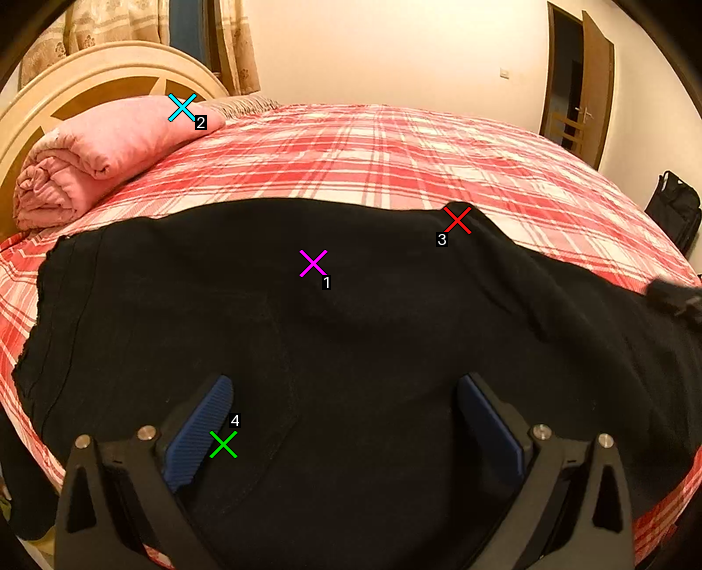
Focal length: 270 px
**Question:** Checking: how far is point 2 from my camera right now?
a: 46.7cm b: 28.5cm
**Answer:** a: 46.7cm

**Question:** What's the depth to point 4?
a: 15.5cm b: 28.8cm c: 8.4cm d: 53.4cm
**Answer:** c: 8.4cm

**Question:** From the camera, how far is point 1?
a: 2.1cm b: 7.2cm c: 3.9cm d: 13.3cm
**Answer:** d: 13.3cm

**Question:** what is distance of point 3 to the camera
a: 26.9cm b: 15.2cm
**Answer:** b: 15.2cm

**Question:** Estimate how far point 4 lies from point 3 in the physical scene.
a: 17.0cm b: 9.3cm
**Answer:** a: 17.0cm

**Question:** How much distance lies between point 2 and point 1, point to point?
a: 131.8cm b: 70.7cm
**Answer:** b: 70.7cm

